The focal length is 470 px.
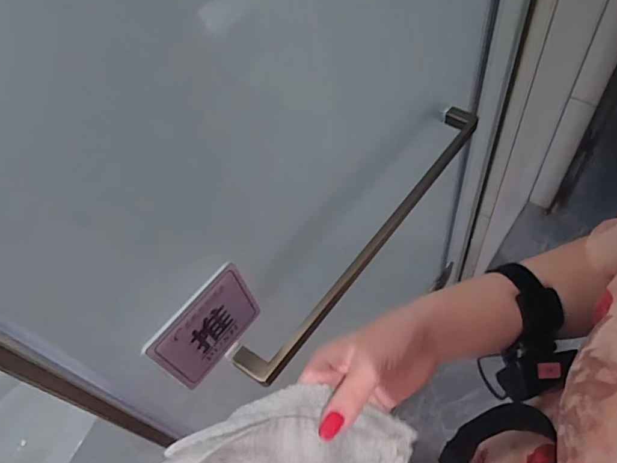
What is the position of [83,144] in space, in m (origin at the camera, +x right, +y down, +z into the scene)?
(-0.360, -0.140, 0.814)

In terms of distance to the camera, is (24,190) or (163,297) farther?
(163,297)

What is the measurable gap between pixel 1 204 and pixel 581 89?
1.458 meters

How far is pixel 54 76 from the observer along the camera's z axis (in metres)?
0.747

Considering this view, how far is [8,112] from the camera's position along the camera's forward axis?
2.497 ft

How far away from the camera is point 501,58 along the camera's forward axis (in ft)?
2.860

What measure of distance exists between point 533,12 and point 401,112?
30.1 cm

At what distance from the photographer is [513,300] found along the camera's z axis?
1.153ft

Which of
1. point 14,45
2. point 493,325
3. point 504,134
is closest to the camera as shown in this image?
point 493,325

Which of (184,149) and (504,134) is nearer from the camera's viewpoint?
(184,149)

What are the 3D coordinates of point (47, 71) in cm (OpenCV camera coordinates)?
(-37.4, -23.0, 73.8)

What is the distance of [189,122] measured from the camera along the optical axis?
0.846 meters

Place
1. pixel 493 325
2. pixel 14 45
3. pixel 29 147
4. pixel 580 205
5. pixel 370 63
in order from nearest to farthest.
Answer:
pixel 493 325 < pixel 14 45 < pixel 29 147 < pixel 370 63 < pixel 580 205

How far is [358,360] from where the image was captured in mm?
314

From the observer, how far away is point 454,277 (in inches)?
47.22

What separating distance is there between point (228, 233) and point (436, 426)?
2.665 ft

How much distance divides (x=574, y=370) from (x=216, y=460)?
0.212 metres

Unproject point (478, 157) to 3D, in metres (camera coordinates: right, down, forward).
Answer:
(0.397, -0.171, 1.053)

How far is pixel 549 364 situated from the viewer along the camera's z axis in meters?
0.352

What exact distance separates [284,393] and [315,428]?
0.107 feet

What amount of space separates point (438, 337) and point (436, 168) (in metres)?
0.319

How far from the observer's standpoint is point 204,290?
1.299 ft

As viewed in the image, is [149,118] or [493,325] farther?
[149,118]
